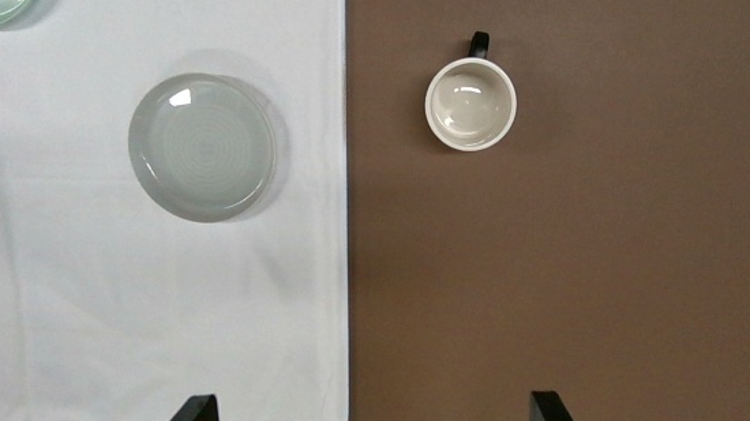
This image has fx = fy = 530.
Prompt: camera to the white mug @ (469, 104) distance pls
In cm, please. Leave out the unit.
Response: 62.8

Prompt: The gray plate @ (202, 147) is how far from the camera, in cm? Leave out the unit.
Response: 65.6

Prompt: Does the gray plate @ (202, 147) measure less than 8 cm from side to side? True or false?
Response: false

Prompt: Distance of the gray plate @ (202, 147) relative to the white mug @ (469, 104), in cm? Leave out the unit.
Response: 33.4

